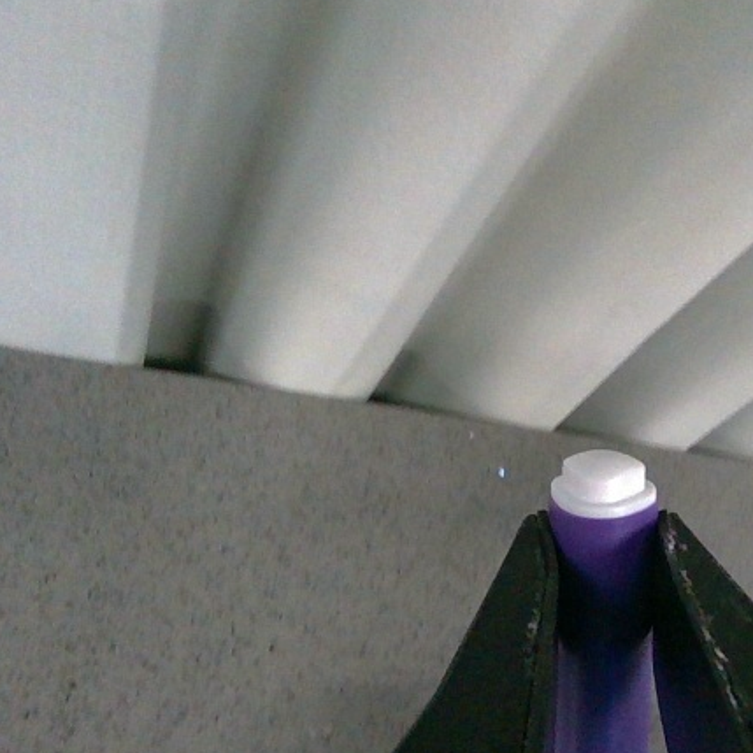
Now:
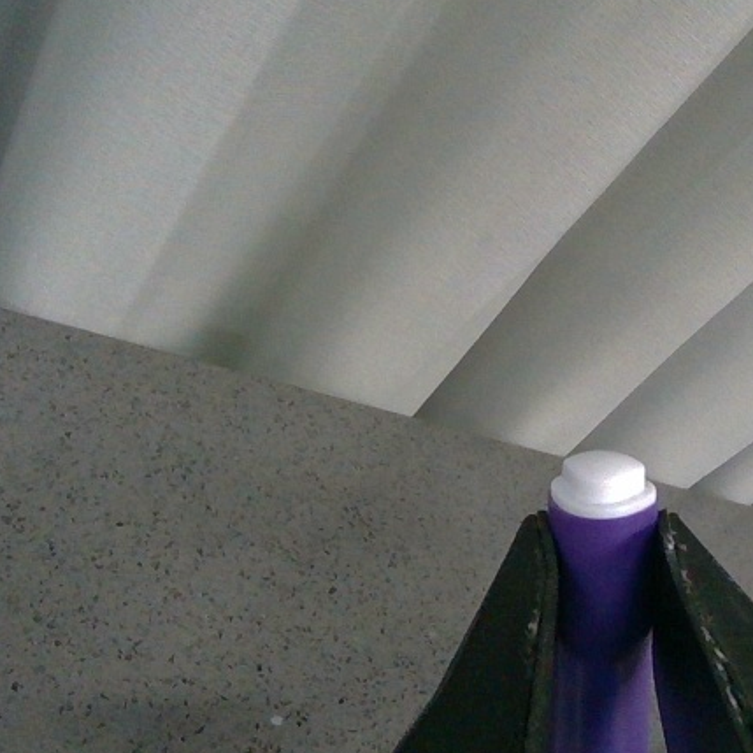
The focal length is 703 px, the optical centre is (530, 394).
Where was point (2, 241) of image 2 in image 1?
[253, 340]
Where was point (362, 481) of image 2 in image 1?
[512, 499]
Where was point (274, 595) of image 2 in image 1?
[450, 603]
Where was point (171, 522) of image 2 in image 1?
[378, 550]
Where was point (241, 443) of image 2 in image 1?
[421, 477]
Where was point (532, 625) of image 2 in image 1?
on the gripper
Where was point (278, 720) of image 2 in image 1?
hidden
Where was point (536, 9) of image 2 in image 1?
[656, 142]
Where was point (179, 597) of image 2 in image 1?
[388, 609]
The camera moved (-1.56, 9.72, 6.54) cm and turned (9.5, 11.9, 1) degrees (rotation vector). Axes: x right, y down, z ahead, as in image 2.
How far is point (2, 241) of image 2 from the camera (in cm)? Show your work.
In image 1: (253, 340)
Lens distortion: small
Corrected for the turn = (253, 340) rotated by (-9.5, -11.9, -1) degrees = (65, 465)
Parallax in y = 465 - 241 = 224 px
Pixels from centre = 465 - 394 = 71 px
Depth = (focal length · move down - pixels from centre · move ahead) / parallax = (703 · 9.72 - 71 · 6.54) / 224 = (6833.16 - 464.34) / 224 = 6368.82 / 224 = 28.4 cm
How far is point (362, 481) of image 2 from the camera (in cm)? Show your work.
In image 1: (512, 499)
Lens distortion: small
Corrected for the turn = (512, 499) rotated by (-9.5, -11.9, -1) degrees = (362, 629)
Parallax in y = 629 - 481 = 148 px
Pixels from centre = 629 - 394 = 235 px
Depth = (focal length · move down - pixels from centre · move ahead) / parallax = (703 · 9.72 - 235 · 6.54) / 148 = (6833.16 - 1536.9) / 148 = 5296.26 / 148 = 35.8 cm
